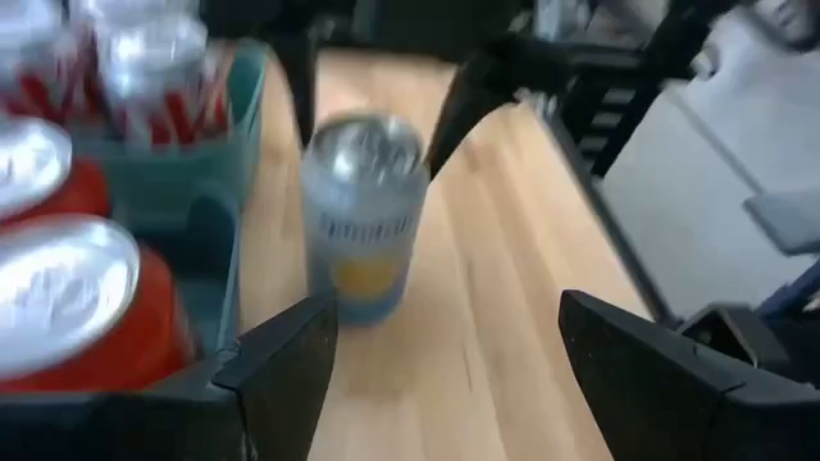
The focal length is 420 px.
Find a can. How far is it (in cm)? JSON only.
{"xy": [365, 174], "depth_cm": 21.5}
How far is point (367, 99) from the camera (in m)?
0.523
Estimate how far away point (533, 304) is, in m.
0.334
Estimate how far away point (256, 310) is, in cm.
29.4
